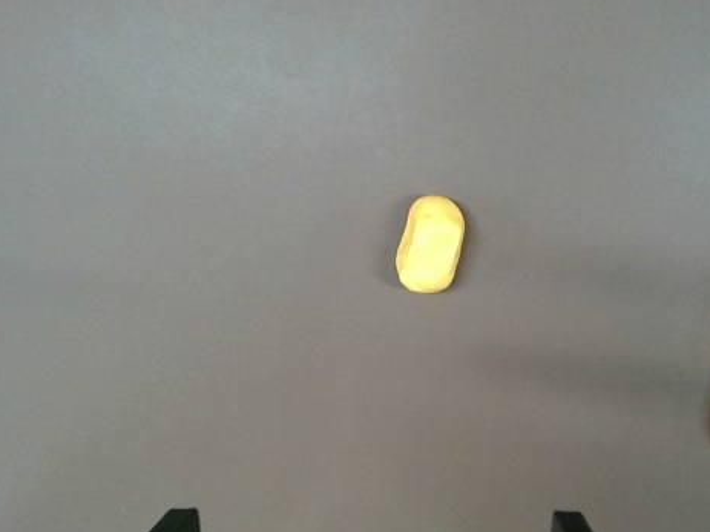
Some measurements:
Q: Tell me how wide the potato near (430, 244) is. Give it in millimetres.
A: Around 59 mm, I'd say.
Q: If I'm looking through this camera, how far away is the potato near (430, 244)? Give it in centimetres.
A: I'd say 55.0 cm.
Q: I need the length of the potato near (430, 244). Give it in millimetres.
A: 93 mm or so.
